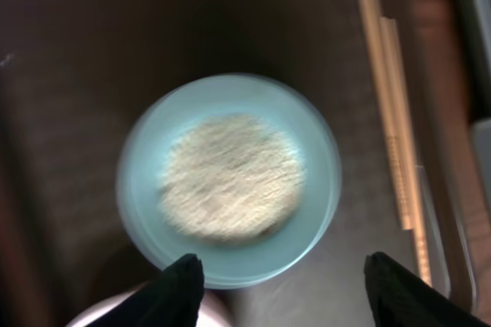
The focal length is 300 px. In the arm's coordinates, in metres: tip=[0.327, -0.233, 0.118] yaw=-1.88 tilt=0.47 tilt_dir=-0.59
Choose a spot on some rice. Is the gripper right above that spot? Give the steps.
Rice: at (234, 180)
Spot straight below the gripper: (257, 212)
Gap right in the image: about -0.015 m
Gap up in the image: about 0.021 m
Image right, in the arm's axes = (cos(yaw), sin(yaw)) = (cos(-1.88), sin(-1.88)) = (-0.304, -0.953)
Image up, in the arm's axes = (-sin(yaw), cos(yaw)) = (0.953, -0.304)
Move = gap right * image right + gap up * image up = -0.015 * (-0.304, -0.953) + 0.021 * (0.953, -0.304) = (0.025, 0.008) m
New position = tip + move = (0.327, -0.233) + (0.025, 0.008) = (0.352, -0.225) m
Length of the move = sqrt(0.025^2 + 0.008^2) = 0.026 m
Lined up (within 0.02 m)? 0.026 >= 0.02, so no
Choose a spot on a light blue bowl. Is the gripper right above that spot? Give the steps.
Light blue bowl: at (225, 94)
Spot straight below the gripper: (257, 212)
Gap right in the image: about -0.021 m
Gap up in the image: about 0.076 m
Image right, in the arm's axes = (cos(yaw), sin(yaw)) = (cos(-1.88), sin(-1.88)) = (-0.304, -0.953)
Image up, in the arm's axes = (-sin(yaw), cos(yaw)) = (0.953, -0.304)
Move = gap right * image right + gap up * image up = -0.021 * (-0.304, -0.953) + 0.076 * (0.953, -0.304) = (0.079, -0.003) m
New position = tip + move = (0.327, -0.233) + (0.079, -0.003) = (0.406, -0.236) m
Length of the move = sqrt(0.079^2 + (-0.003)^2) = 0.079 m
Lined up (within 0.02 m)? 0.079 >= 0.02, so no
